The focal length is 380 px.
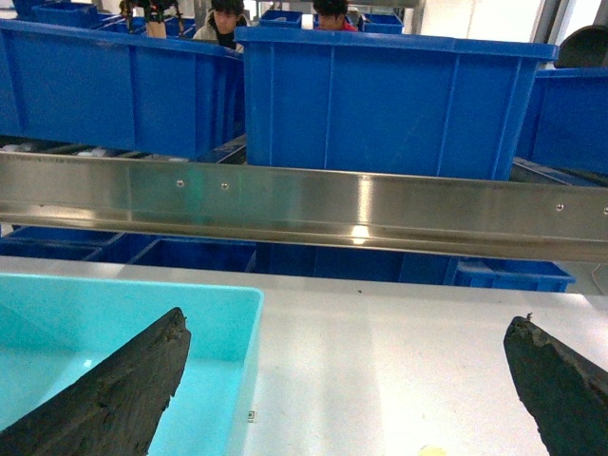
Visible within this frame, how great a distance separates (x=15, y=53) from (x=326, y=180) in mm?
527

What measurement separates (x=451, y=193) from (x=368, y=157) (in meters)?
0.11

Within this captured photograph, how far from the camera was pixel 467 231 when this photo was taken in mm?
475

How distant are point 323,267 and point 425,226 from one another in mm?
413

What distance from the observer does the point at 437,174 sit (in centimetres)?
46.8

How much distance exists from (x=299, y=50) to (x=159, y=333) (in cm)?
40.0

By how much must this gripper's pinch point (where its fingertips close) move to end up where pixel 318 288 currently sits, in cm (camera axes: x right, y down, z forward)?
(0.4, 5.3, 45.0)

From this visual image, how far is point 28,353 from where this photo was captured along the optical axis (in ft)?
1.37

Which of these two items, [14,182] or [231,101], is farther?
[231,101]

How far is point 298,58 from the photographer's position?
420 mm

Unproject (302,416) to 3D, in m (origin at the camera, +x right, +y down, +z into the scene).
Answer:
(-0.007, 0.175, 0.369)

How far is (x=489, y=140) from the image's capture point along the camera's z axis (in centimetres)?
44.8

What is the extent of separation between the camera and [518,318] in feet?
0.32

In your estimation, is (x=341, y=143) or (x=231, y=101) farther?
(x=231, y=101)

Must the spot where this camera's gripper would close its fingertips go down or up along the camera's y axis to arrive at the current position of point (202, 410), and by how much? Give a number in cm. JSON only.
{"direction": "down", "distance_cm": 14.5}

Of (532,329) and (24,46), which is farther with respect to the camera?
(24,46)

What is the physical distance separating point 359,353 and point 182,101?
17.87 inches

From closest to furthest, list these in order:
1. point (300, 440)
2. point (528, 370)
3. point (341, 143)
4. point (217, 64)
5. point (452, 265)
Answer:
point (528, 370), point (300, 440), point (341, 143), point (217, 64), point (452, 265)

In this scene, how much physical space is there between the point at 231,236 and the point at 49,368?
0.24 m

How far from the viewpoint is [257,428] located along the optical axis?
35.5 centimetres

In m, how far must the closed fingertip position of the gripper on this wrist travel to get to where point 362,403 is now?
0.32

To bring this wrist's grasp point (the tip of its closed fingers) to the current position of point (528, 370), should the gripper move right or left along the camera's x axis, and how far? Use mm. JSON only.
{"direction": "right", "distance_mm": 43}

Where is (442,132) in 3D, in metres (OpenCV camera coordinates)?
(0.154, -0.120, 0.446)

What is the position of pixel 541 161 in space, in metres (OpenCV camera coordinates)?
(0.443, -0.143, 0.727)

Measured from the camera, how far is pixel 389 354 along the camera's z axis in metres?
0.45

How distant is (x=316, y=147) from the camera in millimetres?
461

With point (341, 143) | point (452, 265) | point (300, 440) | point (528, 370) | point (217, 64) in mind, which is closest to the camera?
point (528, 370)
